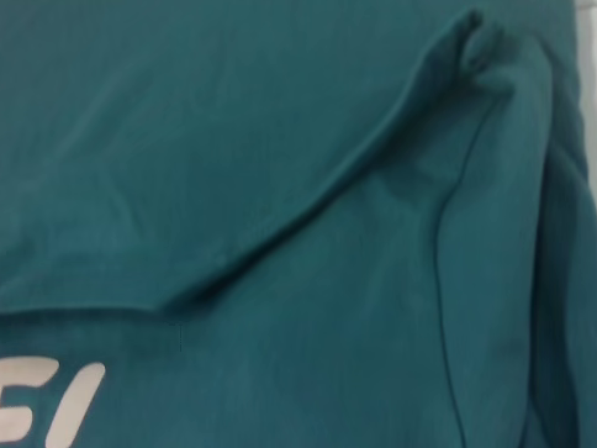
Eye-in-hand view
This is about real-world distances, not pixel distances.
<question>How far apart, point to point, are the point at (143, 394) and the point at (368, 127)? A rough figure will do.</question>
<answer>It's about 5 inches.</answer>
<question>What's the range from the camera to the point at (0, 49)? A rough figure will do.</question>
<answer>About 17 inches.</answer>
<question>does the point at (444, 161) sit further than 18 inches away from the lens
(yes/no)</question>
<answer>no</answer>
<question>Less than 30 inches between the lens and the point at (333, 31)? (yes/no)</question>
<answer>yes</answer>
